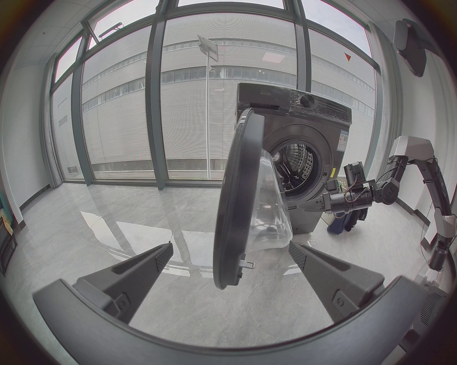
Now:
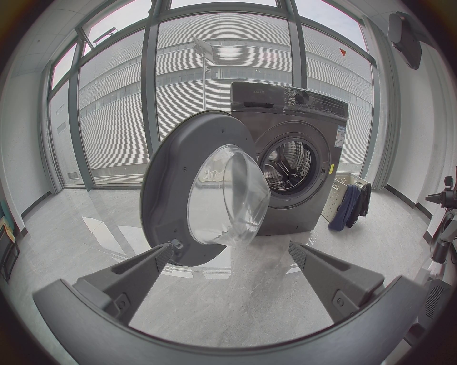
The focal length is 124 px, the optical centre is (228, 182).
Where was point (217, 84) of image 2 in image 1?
[220, 83]
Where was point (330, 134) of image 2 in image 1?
[333, 138]
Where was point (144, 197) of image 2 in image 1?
moved
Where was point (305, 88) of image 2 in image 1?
[309, 91]
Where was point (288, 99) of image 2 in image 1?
[294, 102]
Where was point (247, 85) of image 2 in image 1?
[253, 86]
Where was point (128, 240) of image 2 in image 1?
[126, 237]
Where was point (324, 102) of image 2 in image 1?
[329, 106]
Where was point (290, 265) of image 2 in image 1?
[289, 266]
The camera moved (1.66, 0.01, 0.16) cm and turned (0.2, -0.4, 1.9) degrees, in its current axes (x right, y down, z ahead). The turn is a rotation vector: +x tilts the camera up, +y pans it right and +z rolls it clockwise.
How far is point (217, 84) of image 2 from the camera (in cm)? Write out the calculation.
Same point in image 1: (220, 83)
Lens distortion: too large to triangulate
Estimated depth ~ 98.2 cm
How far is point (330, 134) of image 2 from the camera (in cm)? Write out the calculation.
Same point in image 1: (333, 138)
Lens distortion: too large to triangulate
Estimated depth ~ 46.1 cm
